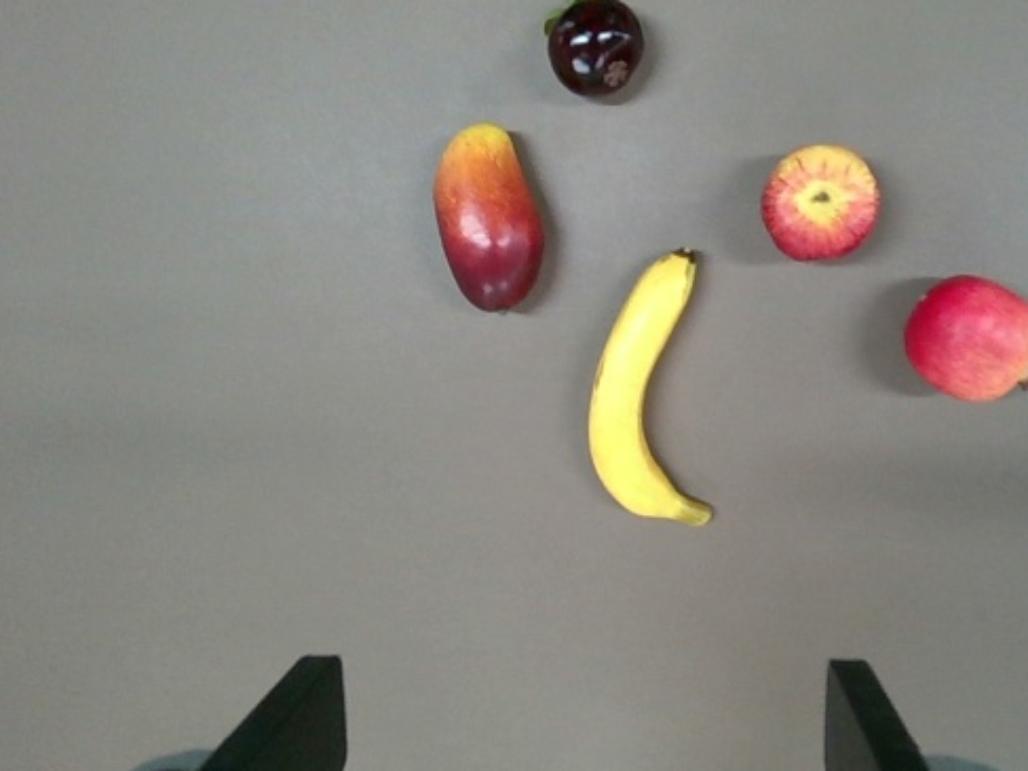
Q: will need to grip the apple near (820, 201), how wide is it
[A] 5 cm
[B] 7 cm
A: [B] 7 cm
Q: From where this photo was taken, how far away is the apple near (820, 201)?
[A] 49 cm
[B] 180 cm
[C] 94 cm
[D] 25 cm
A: [A] 49 cm
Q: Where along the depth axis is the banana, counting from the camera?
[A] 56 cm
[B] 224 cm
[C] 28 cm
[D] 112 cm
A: [A] 56 cm
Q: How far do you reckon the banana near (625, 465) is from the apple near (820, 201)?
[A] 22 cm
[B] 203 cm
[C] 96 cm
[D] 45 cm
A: [A] 22 cm
